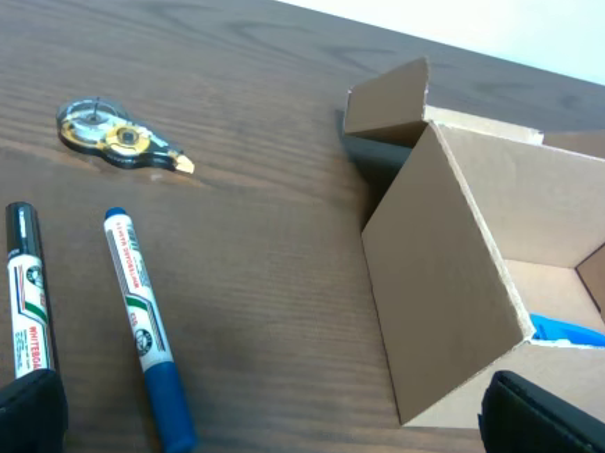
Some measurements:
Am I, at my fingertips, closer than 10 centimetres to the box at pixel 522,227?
No.
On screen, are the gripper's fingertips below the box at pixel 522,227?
Yes.
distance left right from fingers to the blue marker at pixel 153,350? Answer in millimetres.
54 millimetres to the left.
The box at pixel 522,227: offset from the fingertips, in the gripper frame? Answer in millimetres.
182 millimetres to the right, 65 millimetres down, 225 millimetres forward.
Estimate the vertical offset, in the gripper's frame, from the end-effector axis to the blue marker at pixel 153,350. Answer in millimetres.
68 millimetres down.
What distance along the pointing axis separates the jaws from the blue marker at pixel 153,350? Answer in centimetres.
9.4 centimetres.
